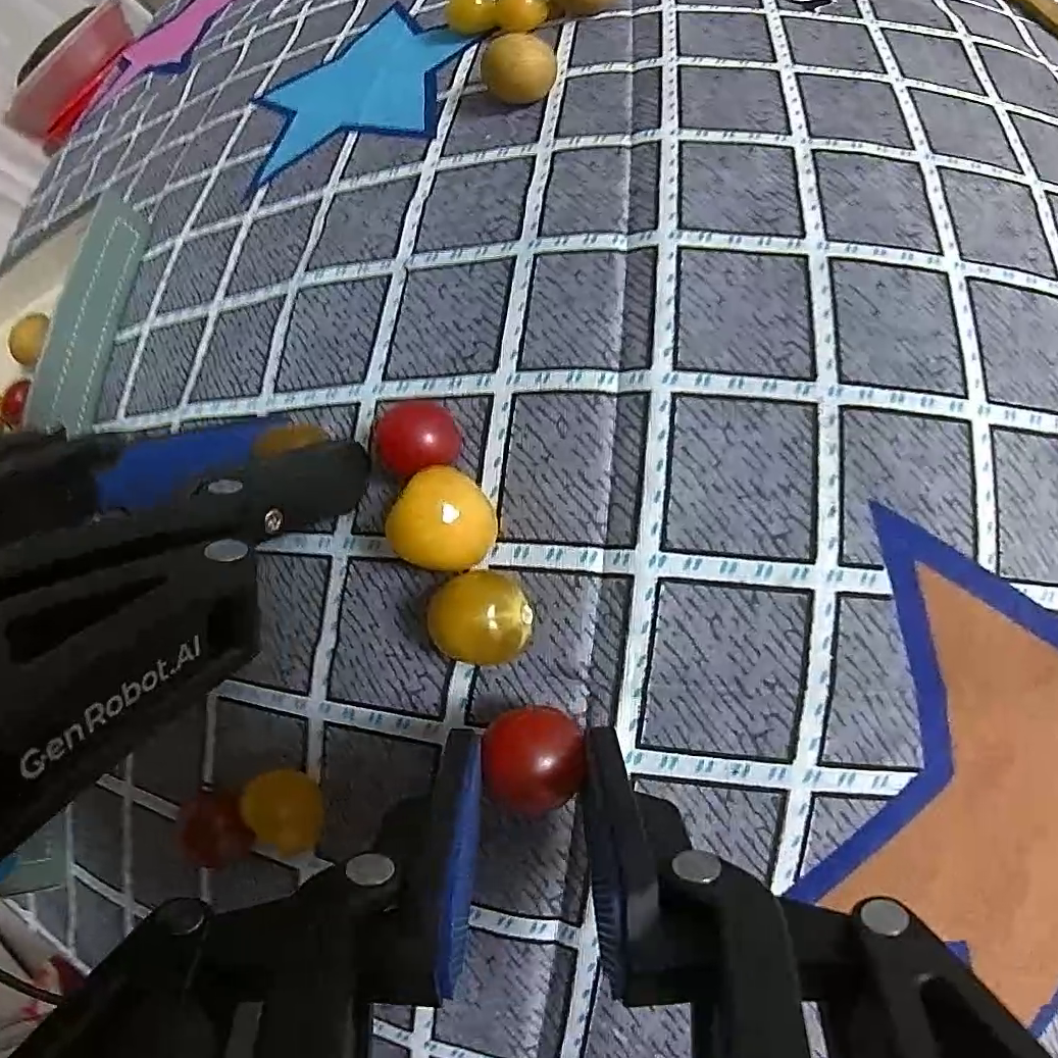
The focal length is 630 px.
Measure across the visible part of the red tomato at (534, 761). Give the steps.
Real span ≈ 2.1 cm
Opposite edges: (534, 705), (534, 815)
Apparent span = 815 - 705 = 110 px
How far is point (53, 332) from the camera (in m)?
0.175
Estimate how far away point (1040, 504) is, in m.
0.110
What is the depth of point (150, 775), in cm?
17.1
